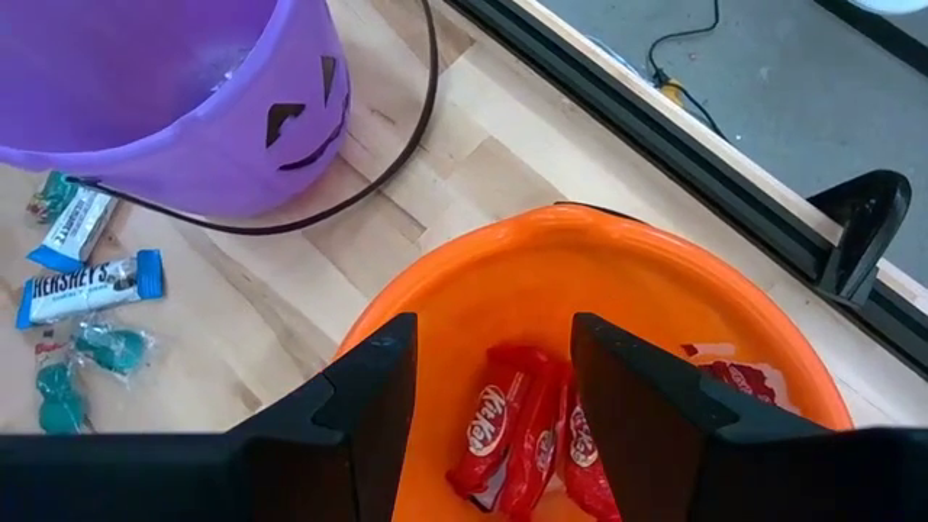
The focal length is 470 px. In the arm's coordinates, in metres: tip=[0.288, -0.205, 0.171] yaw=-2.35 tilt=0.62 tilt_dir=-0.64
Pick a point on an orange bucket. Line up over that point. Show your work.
Orange bucket: pixel (725, 334)
Going straight down, the gripper lands at: (510, 363)
Error right in the picture ≈ 0.076 m
Error up in the picture ≈ 0.006 m
Picture right, in the arm's axes = (cos(yaw), sin(yaw)) = (cos(-2.35), sin(-2.35)) = (-0.703, -0.711)
Picture up, in the arm's axes = (-sin(yaw), cos(yaw)) = (0.711, -0.703)
Move = error right × picture right + error up × picture up = 0.076 × (-0.703, -0.711) + 0.006 × (0.711, -0.703) = (-0.049, -0.058) m
Goal = tip + move = (0.288, -0.205) + (-0.049, -0.058) = (0.239, -0.263) m
Distance to move = √((-0.049)² + (-0.058)²) = 0.076 m
Lined up before moving (within 0.02 m)? 0.076 ≥ 0.02, so no
